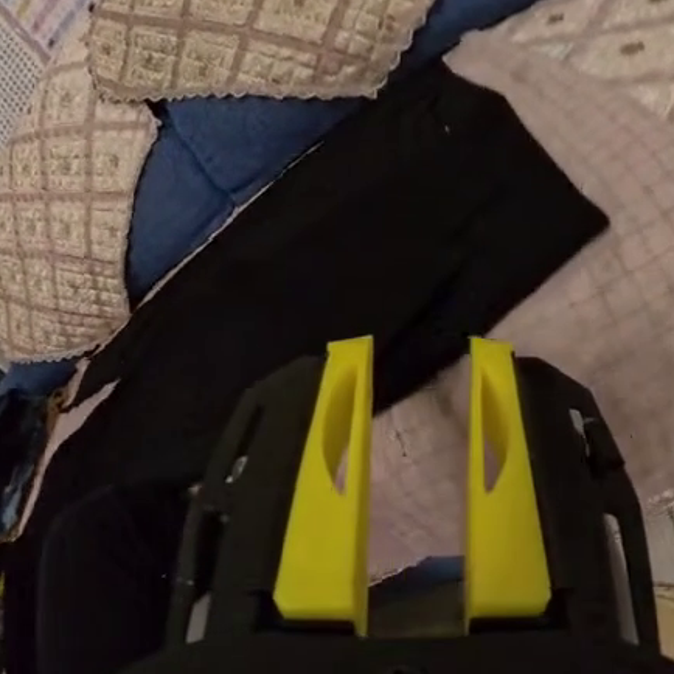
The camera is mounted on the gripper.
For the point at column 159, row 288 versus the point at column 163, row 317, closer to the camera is the point at column 163, row 317.
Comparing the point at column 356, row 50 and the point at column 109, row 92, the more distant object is the point at column 109, row 92.
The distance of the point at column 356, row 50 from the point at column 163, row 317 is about 27 in.
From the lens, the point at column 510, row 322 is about 12 in away.
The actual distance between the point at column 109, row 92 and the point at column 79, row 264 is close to 20 in.
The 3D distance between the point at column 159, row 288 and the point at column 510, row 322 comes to 45 in.
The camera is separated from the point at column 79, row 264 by 50 in.
